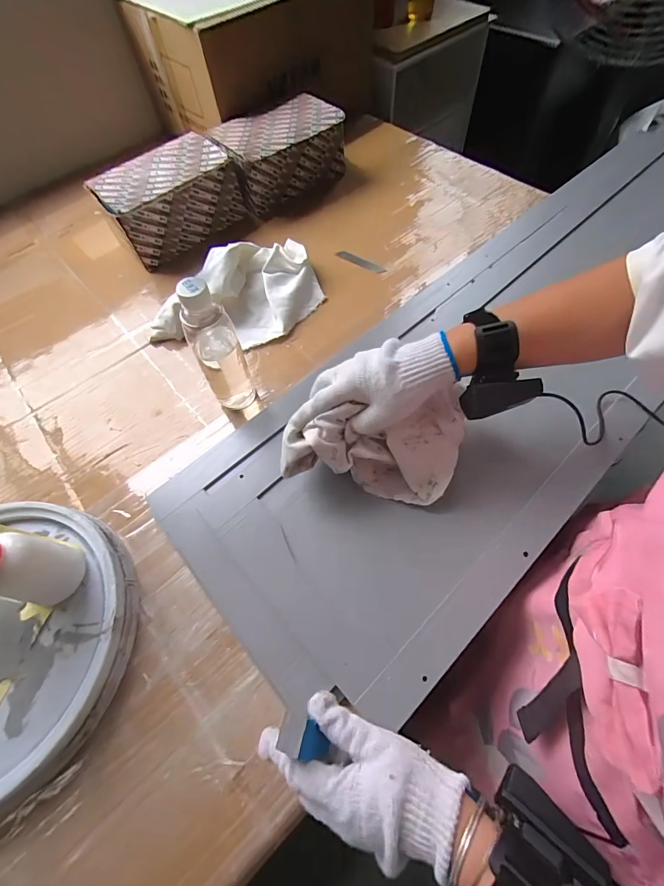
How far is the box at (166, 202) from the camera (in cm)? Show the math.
Edges: (118, 223), (232, 158)
Actual size ≈ 24.7 cm
Size in the image = sqrt((232 - 118)^2 + (223 - 158)^2) = 131 px
Focal length ≈ 380 px
Distance from the camera = focal length * actual size / size in the image = 380 * 24.7 / 131 = 71.6 cm
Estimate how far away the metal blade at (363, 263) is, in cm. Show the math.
Edges: (337, 252), (385, 272)
Actual size ≈ 9.2 cm
Size in the image = sqrt((385 - 337)^2 + (272 - 252)^2) = 52 px
Distance from the camera = focal length * actual size / size in the image = 380 * 9.2 / 52 = 67.2 cm
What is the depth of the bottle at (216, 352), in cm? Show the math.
Edges: (182, 280), (248, 407)
Actual size ≈ 18.2 cm
Size in the image = sqrt((248 - 182)^2 + (407 - 280)^2) = 143 px
Distance from the camera = focal length * actual size / size in the image = 380 * 18.2 / 143 = 48.4 cm
